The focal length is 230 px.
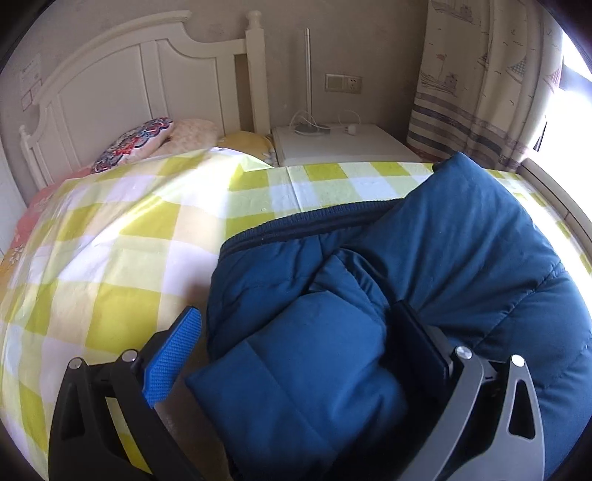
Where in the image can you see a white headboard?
(130, 74)

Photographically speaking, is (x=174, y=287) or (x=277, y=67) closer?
(x=174, y=287)

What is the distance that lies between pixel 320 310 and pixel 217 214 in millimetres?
190

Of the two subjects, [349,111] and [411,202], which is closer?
[411,202]

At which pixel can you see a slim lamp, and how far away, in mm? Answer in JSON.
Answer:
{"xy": [307, 74], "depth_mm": 734}

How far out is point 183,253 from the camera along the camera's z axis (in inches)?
7.26

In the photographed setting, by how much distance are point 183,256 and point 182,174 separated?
0.376 ft

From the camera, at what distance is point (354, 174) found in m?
0.314

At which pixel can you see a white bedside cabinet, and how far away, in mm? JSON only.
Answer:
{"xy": [340, 144], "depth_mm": 744}

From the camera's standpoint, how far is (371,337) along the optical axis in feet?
0.298

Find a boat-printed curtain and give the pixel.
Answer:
(481, 74)

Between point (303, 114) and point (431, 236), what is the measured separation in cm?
94.9

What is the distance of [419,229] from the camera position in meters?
0.113

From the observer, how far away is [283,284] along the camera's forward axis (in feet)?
0.343

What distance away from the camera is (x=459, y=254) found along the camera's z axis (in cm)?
10.2

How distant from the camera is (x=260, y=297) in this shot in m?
0.102

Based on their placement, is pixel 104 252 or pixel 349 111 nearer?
pixel 104 252

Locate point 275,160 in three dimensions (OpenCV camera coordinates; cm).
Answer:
(-6.6, -26.6, 68.8)

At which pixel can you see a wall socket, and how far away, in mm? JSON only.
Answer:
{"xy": [344, 83], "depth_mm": 803}

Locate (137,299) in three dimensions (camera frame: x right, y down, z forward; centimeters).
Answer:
(-11.7, 4.0, 13.5)

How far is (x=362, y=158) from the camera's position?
0.671 meters

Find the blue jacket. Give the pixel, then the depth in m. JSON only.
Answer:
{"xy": [426, 259], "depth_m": 0.106}

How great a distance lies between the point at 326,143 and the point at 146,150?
60.8cm
